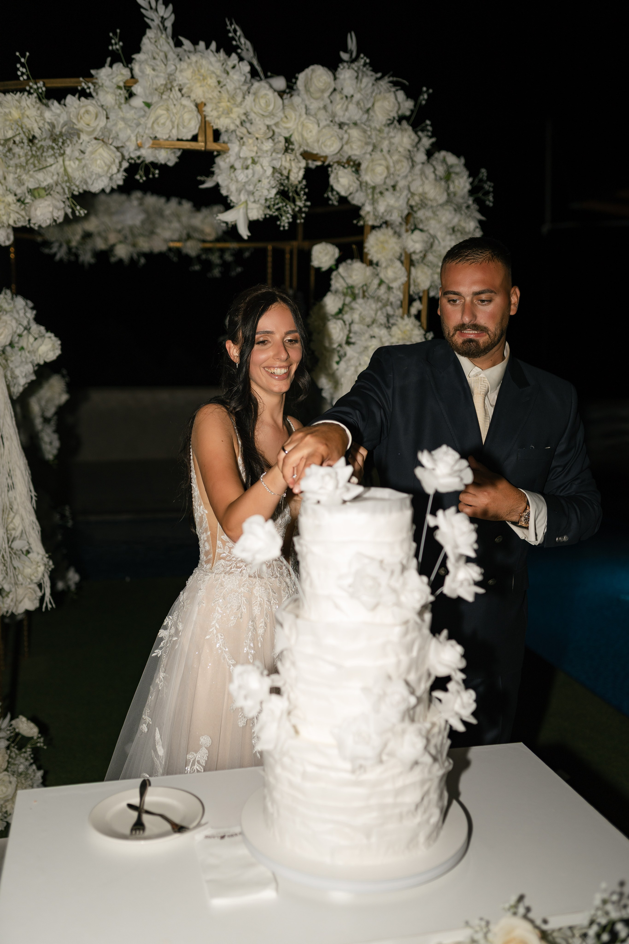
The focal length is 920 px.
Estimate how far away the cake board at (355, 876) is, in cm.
154.5
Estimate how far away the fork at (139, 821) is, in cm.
156.2
